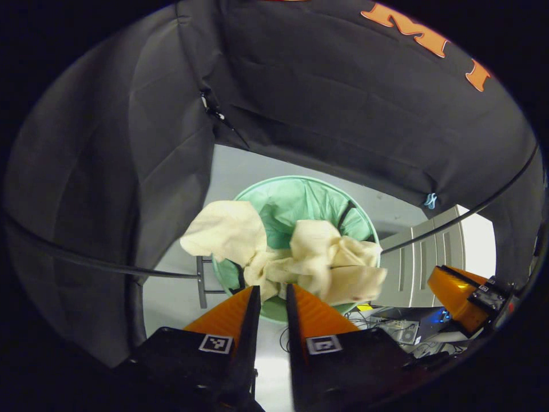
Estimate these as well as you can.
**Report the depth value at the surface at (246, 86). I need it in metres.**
Approx. 0.665 m

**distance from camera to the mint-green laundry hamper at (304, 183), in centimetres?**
Approx. 50.2 cm

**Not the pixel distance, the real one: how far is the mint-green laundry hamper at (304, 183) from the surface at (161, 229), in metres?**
Approx. 0.653 m

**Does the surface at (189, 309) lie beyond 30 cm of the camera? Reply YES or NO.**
YES

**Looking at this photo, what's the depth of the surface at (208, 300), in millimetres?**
Approx. 657 mm

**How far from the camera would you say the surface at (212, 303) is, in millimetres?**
Approx. 655 mm

